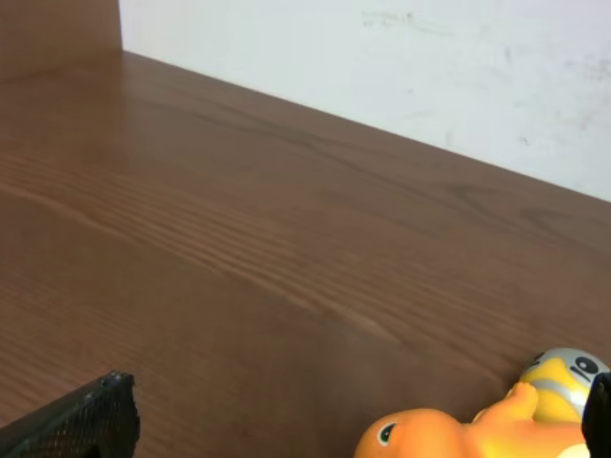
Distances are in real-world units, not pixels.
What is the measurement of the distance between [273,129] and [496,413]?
441 millimetres

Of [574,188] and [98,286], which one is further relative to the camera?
[574,188]

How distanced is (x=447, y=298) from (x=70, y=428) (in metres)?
0.331

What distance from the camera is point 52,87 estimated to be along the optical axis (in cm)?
60.4

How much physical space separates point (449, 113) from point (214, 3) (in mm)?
350

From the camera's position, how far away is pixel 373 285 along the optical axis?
377mm

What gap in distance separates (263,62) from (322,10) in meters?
0.114

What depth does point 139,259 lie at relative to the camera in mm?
370

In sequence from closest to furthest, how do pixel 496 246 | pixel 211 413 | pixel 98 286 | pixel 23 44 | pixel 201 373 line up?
pixel 211 413 → pixel 201 373 → pixel 98 286 → pixel 496 246 → pixel 23 44

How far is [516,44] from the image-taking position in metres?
0.513

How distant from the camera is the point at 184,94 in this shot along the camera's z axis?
25.15 inches

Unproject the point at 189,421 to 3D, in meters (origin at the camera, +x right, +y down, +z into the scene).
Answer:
(-0.063, 0.107, 0.266)

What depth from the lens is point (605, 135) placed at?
516 millimetres

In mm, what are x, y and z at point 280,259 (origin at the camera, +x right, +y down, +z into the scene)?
(-19, 25, 389)

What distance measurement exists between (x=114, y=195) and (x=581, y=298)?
425 mm

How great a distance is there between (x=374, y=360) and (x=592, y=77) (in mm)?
420

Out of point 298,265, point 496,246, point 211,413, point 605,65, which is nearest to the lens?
point 211,413

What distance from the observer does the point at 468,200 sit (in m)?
0.509

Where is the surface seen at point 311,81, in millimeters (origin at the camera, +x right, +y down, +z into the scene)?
(10, -200, 642)

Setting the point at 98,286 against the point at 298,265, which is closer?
the point at 98,286

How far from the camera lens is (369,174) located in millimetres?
526

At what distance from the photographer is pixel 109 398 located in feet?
0.305

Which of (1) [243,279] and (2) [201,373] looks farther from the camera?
(1) [243,279]
